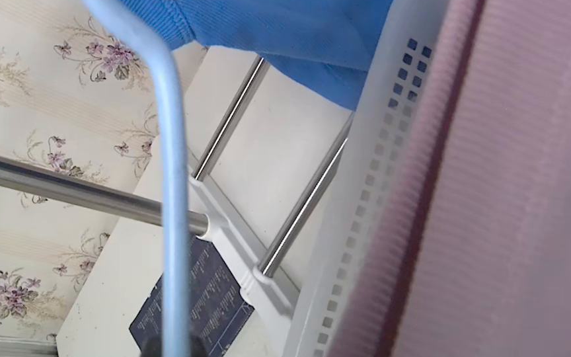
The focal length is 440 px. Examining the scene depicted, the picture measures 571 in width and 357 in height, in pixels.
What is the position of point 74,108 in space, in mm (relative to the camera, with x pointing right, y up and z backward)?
(-319, 97, -618)

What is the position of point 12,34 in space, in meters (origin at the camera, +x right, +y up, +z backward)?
(-0.369, 0.180, -0.521)

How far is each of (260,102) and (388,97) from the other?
0.809ft

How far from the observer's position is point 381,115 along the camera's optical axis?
329mm

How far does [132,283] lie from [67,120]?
0.249m

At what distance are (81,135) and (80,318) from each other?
11.54 inches

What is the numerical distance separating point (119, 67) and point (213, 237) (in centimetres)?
30.8

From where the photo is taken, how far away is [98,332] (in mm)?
682

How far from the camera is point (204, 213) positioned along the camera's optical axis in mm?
504

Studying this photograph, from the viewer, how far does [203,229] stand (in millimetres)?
477

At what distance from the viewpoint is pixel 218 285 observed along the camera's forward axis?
52.1cm

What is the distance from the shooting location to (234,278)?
0.507m

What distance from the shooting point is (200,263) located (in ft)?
1.788

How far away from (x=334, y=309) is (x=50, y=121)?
19.49 inches

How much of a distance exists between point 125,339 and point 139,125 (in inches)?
11.74

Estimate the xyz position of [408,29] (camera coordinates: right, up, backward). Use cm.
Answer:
(8.2, 9.9, -32.7)

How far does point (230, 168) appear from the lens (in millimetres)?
559

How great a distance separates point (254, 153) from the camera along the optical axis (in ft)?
1.771
